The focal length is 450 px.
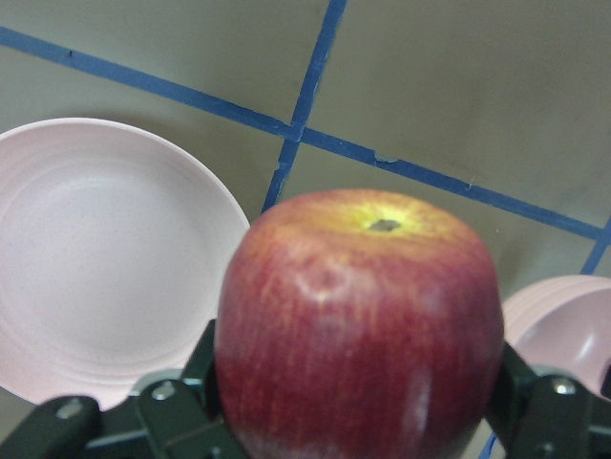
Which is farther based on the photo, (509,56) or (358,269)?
(509,56)

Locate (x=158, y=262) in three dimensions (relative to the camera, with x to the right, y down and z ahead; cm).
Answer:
(-10.4, 2.3, 30.1)

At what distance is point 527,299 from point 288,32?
0.23m

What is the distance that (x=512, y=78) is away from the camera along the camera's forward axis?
0.961 ft

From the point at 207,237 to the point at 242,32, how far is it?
0.427ft

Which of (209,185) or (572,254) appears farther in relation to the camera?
(572,254)

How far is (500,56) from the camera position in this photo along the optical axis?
0.944ft

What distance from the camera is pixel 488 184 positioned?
314 millimetres

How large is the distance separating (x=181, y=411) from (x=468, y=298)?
7.0 centimetres

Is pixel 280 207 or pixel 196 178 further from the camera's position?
pixel 196 178

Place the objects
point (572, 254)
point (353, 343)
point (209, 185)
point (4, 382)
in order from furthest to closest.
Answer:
point (572, 254) → point (4, 382) → point (209, 185) → point (353, 343)

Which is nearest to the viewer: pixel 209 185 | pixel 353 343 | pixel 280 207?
pixel 353 343

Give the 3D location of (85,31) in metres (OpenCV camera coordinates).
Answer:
(-0.133, -0.115, 0.260)

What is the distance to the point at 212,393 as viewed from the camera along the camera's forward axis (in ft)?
0.38

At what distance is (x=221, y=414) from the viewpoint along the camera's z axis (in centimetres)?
11.8

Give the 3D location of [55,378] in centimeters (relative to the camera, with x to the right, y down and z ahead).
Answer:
(-17.7, 10.3, 30.6)

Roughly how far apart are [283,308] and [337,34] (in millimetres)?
222

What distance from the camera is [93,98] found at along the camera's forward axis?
0.27 m

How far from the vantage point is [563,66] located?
0.29m

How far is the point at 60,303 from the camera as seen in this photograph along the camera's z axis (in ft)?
0.99

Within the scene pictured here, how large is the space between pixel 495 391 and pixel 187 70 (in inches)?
9.47

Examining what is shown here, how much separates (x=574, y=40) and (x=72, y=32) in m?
0.31

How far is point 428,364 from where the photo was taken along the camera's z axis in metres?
0.10
